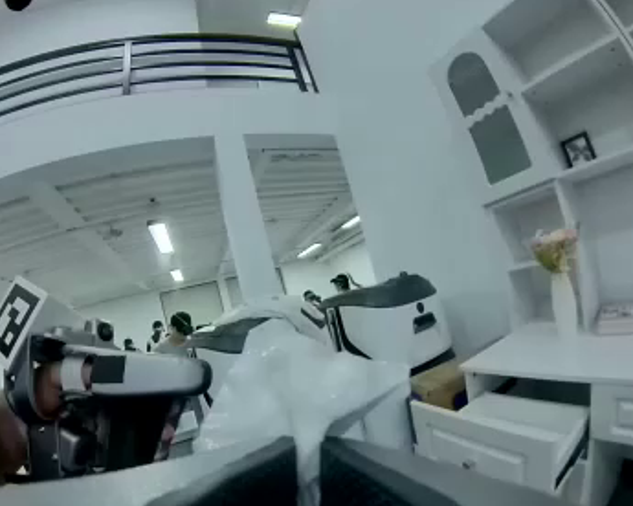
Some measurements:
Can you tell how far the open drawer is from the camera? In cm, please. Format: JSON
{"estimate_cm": 40.6}

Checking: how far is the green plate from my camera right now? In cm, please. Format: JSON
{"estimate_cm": null}

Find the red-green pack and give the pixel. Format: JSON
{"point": null}

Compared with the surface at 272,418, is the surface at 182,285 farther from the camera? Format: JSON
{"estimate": true}

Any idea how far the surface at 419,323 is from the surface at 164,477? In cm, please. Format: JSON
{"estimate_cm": 132.7}

